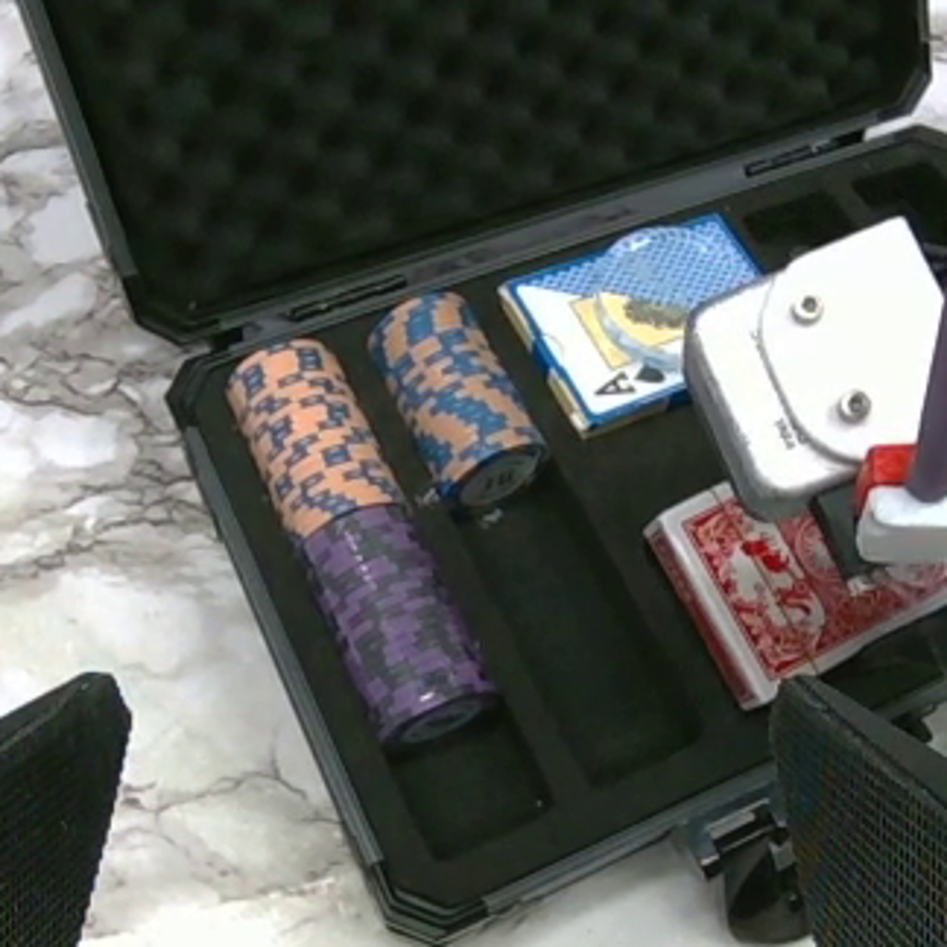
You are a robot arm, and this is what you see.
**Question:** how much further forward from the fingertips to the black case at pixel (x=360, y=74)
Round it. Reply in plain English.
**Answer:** 31 cm from the fingertips.

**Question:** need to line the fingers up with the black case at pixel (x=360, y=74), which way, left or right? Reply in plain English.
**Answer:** left

